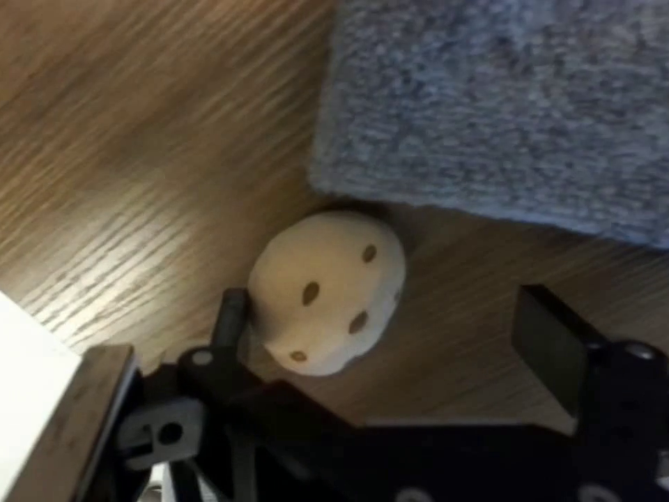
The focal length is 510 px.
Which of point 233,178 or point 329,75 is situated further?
point 233,178

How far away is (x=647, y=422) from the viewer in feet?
0.30

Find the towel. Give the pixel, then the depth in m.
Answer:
[521,118], 0.128 m

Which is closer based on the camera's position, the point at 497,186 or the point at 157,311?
the point at 497,186

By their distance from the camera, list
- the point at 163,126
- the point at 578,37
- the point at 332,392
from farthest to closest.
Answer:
the point at 332,392
the point at 163,126
the point at 578,37

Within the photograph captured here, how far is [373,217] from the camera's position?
155mm

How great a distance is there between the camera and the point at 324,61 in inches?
5.62

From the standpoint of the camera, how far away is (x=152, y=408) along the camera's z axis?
0.11 meters

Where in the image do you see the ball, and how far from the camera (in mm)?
(333,292), 143 mm

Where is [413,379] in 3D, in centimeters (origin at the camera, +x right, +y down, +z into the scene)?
(2.9, 4.8, 19.3)

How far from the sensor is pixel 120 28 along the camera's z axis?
138mm

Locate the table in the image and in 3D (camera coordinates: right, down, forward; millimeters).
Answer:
[132,133], at (-62, -36, 152)

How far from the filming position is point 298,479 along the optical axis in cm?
7.9

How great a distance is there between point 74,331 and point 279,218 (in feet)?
0.31

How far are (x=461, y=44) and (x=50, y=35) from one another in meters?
0.11

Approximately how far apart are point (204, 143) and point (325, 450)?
0.10 meters

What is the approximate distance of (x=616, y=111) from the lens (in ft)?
0.43

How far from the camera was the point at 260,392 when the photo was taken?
3.72 inches

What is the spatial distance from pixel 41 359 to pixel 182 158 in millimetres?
1249

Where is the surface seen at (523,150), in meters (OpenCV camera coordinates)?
(0.047, -0.025, 0.131)
